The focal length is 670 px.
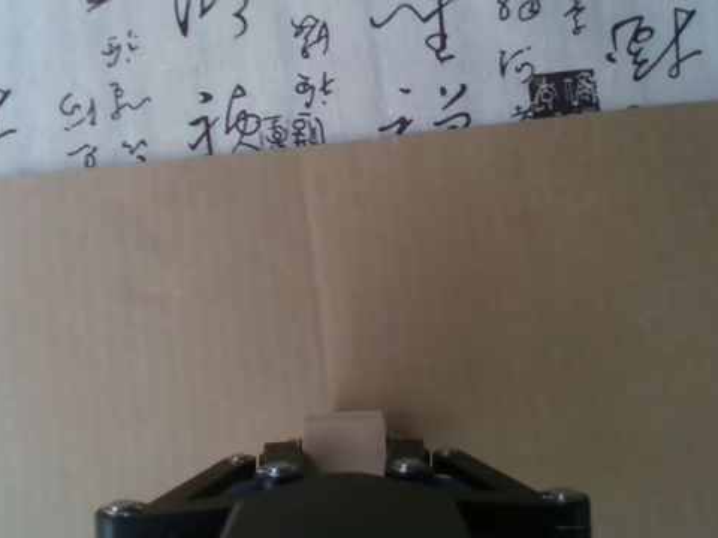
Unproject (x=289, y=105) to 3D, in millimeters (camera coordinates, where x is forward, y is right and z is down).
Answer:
(300, -31, -73)

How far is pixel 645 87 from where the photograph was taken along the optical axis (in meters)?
0.302

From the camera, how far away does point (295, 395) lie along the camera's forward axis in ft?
0.936

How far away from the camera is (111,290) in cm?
28.8

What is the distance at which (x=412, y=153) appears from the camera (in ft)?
0.966

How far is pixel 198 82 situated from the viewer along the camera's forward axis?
300mm

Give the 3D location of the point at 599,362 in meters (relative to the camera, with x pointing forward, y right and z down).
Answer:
(0.287, 0.101, 0.039)

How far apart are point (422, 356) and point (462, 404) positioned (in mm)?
26

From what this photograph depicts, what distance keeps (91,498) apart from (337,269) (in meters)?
0.139

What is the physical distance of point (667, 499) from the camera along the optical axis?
284 mm

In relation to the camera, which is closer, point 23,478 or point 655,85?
point 23,478

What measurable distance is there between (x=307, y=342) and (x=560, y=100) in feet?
0.506

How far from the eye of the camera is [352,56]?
0.990 feet

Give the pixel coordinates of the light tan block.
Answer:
(344,434)

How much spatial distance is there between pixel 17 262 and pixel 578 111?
0.827 ft

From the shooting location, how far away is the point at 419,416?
0.285m
